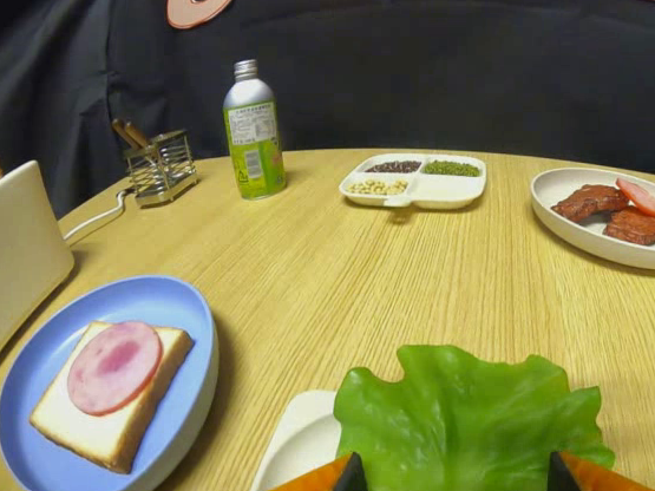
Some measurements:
Of the two, the spot at (277, 381) and the spot at (385, 241), the farther is the spot at (385, 241).
Measured from the camera, the spot at (364, 234) is 35.8 centimetres away.
Comparing the spot at (165, 353) and the spot at (528, 227), the smaller distance from the camera belongs to the spot at (165, 353).
A string stretched from the spot at (616, 214) to the spot at (511, 102) would measure 35.7 centimetres.
